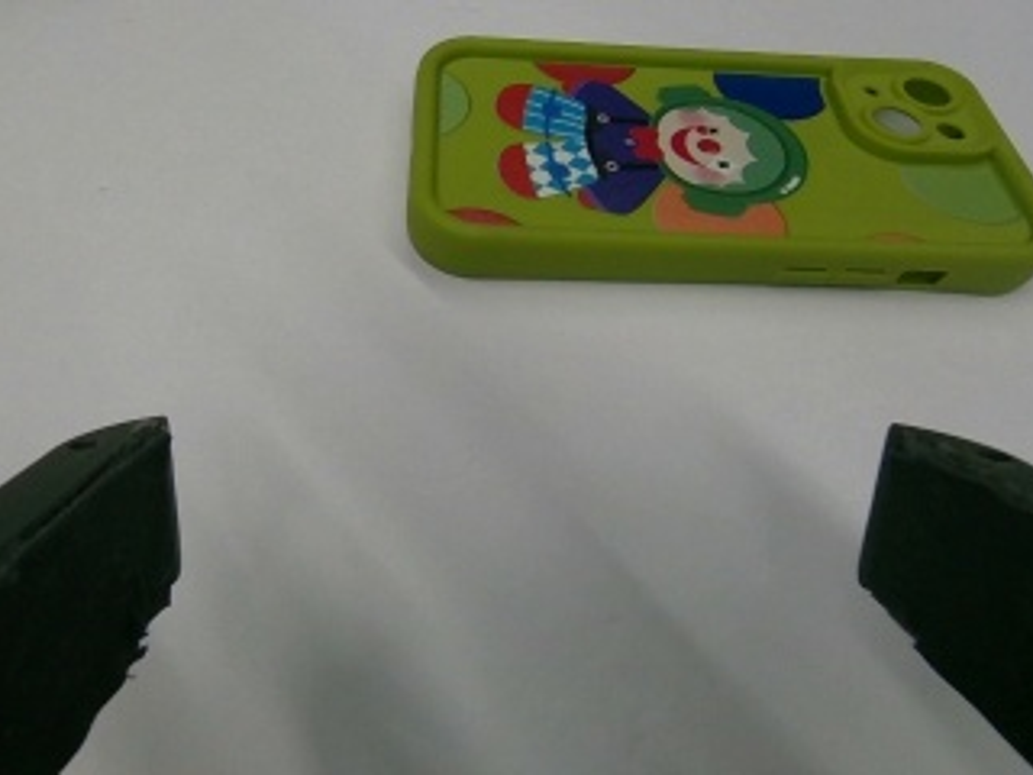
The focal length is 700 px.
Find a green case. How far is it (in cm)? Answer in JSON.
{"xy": [621, 163], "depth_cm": 16.9}
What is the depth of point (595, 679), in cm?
11.7
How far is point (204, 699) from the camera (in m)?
0.114
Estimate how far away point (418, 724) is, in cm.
11.3
